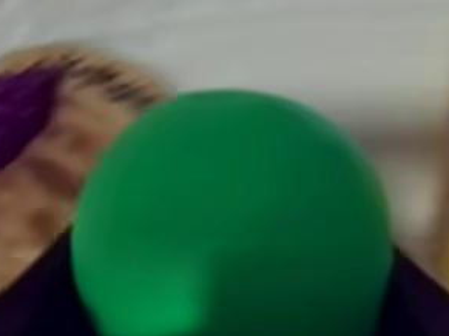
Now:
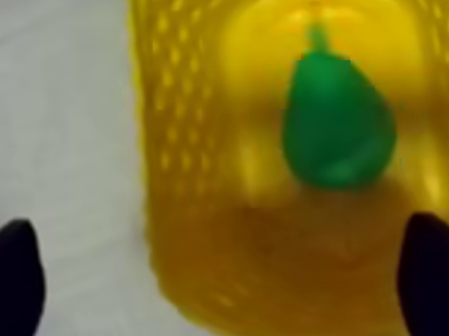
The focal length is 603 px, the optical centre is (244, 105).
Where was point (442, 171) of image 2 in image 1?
out of view
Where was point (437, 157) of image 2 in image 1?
out of view
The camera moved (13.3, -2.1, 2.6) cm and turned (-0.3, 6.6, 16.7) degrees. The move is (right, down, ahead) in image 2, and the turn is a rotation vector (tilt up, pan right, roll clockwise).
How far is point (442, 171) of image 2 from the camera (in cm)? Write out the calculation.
Match in image 1: out of view, so can't triangulate
Depth by eye ≈ 34.3 cm
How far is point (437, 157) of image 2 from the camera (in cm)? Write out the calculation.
Match in image 1: out of view, so can't triangulate
Depth by eye ≈ 34.5 cm
